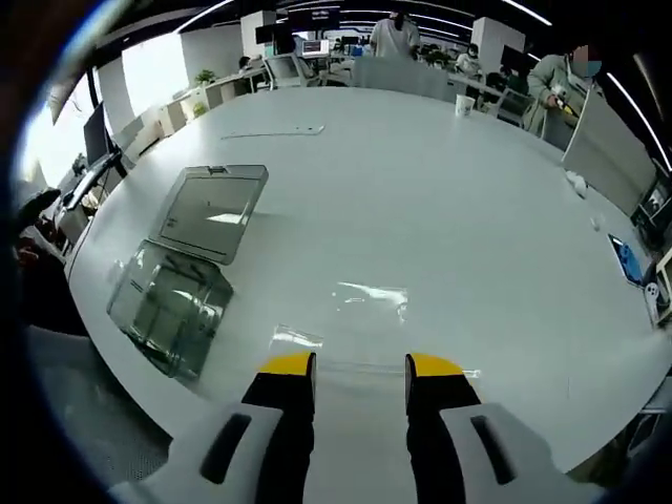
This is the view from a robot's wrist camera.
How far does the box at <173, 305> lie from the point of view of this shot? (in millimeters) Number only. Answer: 154
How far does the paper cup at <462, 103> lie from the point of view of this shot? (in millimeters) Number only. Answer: 573
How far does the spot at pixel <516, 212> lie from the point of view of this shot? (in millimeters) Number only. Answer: 304
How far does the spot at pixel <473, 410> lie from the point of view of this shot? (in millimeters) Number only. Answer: 53
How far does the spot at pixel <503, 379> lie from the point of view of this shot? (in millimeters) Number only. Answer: 157
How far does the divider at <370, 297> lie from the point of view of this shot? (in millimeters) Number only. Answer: 214
